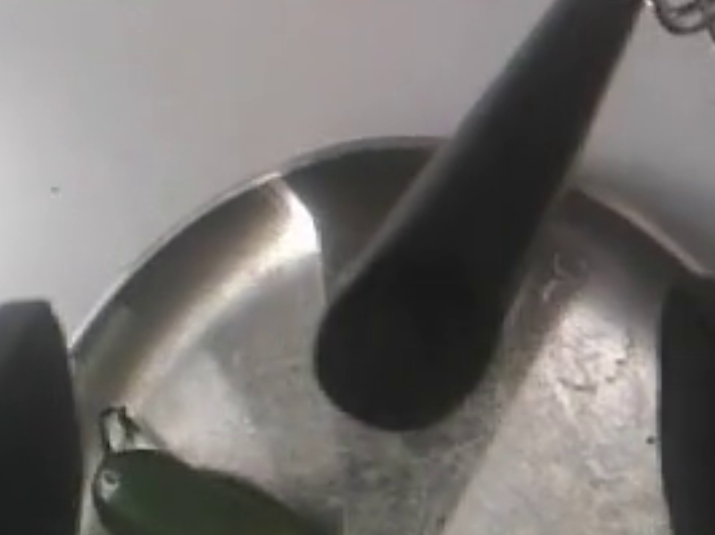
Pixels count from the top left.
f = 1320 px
(1) Tell me if the spot at (627, 84) is nearer to the camera than 50 centimetres.
Solution: Yes
(2) I'm checking: the spot at (81, 193) further than 80 centimetres from the camera?
Solution: No
(3) i need the depth for the spot at (598, 351)
Solution: 30.5 centimetres
(4) Which object lies further away from the lens, the spot at (349, 341) or the spot at (464, 504)?
Solution: The spot at (464, 504)
